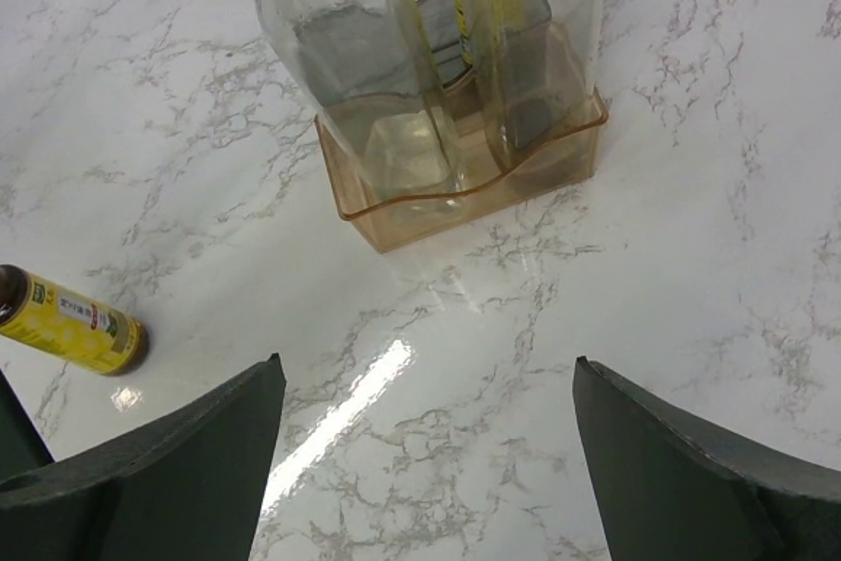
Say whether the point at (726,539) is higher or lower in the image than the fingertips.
lower
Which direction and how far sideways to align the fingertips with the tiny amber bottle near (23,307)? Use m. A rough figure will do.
left 0.22 meters
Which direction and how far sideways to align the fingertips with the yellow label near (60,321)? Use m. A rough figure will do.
left 0.22 meters
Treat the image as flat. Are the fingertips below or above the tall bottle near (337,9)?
below
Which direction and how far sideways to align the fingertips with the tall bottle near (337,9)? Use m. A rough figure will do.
left 0.04 meters
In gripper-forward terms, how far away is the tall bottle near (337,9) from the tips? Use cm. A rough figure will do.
16 centimeters
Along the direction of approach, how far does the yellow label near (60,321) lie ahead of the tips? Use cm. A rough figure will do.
13 centimeters
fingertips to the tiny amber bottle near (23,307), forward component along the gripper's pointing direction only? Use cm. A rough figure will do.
12 centimeters
